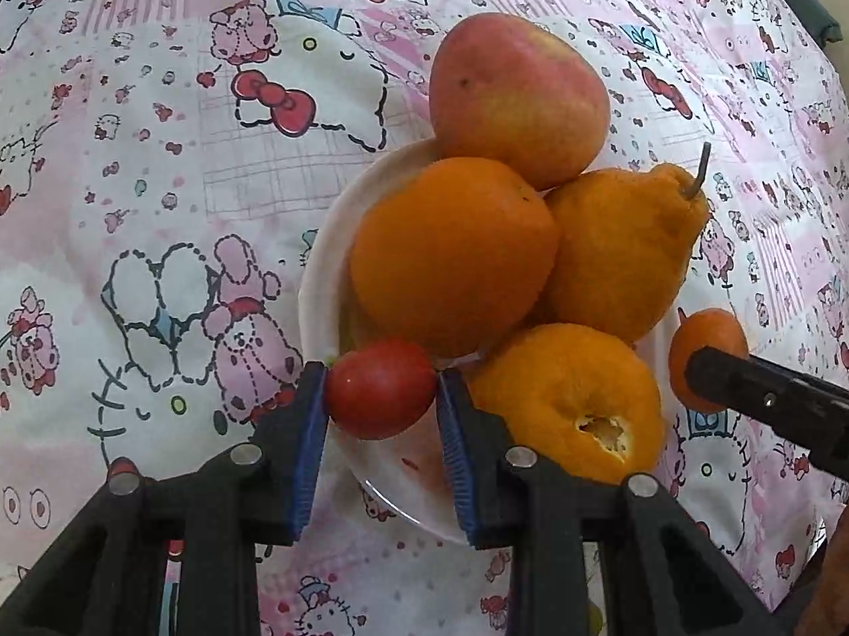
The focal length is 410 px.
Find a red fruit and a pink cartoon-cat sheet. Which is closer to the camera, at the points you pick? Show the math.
Red fruit: at (380, 386), depth ≈ 11.1 cm
Pink cartoon-cat sheet: at (186, 77), depth ≈ 20.1 cm
Compare the depths: 11.1 < 20.1
Answer: red fruit
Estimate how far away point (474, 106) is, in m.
0.142
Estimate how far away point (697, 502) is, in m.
0.173
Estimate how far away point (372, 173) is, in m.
0.182
